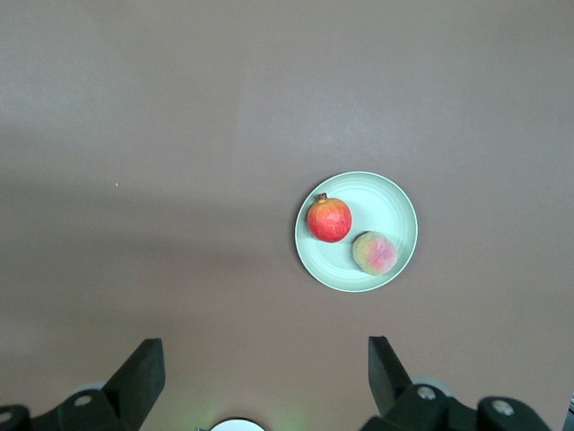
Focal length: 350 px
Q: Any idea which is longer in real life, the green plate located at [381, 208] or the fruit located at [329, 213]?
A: the green plate
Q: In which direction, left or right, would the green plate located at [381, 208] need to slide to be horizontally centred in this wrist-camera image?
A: left
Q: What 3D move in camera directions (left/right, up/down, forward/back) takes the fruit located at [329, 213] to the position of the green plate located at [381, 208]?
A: right 10.5 cm, up 0.9 cm and forward 7.0 cm
